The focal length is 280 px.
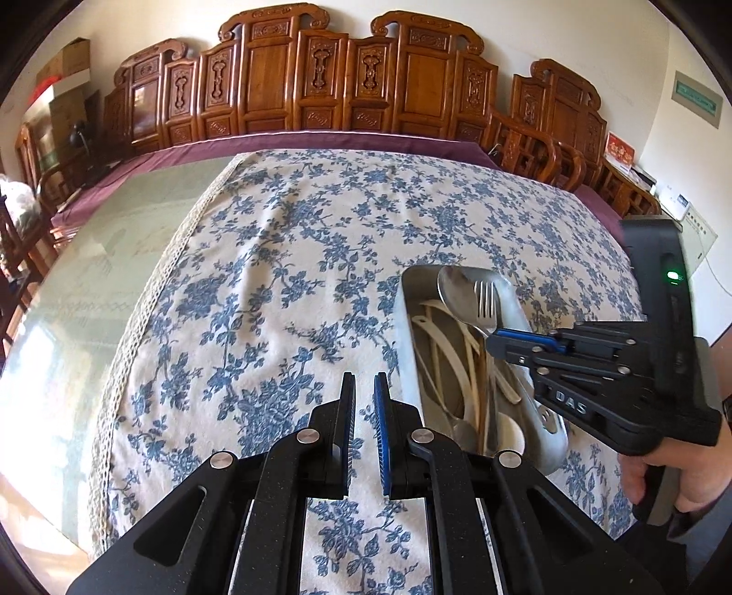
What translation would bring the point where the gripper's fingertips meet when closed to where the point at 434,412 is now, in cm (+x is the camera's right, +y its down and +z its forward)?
(5.9, 5.0, 9.1)

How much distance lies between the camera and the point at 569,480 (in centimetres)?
18.5

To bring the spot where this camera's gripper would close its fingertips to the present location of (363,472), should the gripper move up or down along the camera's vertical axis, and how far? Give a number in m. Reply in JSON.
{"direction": "down", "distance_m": 0.091}

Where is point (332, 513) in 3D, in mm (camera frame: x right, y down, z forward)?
(-25, 152, 171)

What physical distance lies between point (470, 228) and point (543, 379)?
348mm

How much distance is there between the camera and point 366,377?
248 millimetres

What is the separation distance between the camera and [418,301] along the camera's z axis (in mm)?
294

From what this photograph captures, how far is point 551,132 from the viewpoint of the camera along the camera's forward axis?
3.328ft

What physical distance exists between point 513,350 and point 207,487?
188mm

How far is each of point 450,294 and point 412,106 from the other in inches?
45.83

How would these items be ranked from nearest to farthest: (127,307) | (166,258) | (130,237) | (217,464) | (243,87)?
(217,464) < (127,307) < (166,258) < (130,237) < (243,87)

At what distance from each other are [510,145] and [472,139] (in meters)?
0.266

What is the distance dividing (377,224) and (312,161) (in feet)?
0.888

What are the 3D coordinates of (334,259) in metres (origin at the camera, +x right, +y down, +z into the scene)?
(-0.038, -0.064, 0.340)

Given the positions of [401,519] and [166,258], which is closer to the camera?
[401,519]

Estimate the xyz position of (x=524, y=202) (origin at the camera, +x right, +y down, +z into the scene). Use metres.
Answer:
(0.356, -0.246, 0.525)

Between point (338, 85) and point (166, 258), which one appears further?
point (338, 85)

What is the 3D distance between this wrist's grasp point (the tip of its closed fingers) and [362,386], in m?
0.116

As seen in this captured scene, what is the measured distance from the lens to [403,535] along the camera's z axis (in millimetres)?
163

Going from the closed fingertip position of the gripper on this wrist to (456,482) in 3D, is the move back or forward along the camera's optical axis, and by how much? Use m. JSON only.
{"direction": "back", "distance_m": 0.072}

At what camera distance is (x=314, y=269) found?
327 mm

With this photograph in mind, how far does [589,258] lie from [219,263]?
0.648 m

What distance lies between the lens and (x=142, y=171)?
79.6cm

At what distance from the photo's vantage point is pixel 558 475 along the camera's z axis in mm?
190

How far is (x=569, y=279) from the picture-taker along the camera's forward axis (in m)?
0.373

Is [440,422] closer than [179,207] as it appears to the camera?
Yes

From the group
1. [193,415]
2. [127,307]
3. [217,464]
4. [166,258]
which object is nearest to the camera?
[217,464]
